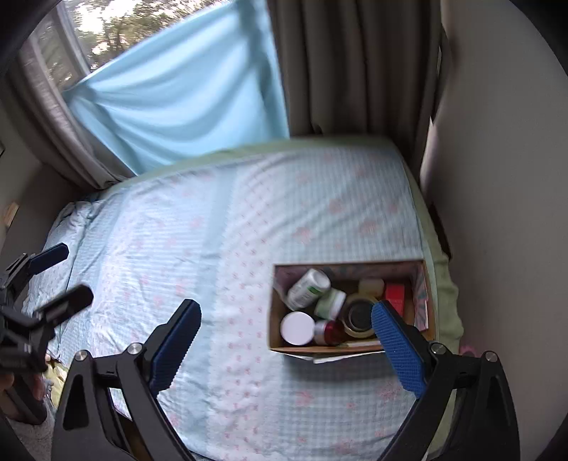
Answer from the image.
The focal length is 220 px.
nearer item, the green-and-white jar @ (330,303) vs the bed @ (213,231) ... green-and-white jar
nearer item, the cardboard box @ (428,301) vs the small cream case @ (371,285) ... cardboard box
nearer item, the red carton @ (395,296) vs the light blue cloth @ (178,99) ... red carton
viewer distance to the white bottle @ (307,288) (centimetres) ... 41
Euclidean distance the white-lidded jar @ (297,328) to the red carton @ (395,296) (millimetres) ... 211
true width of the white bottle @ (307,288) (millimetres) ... 52
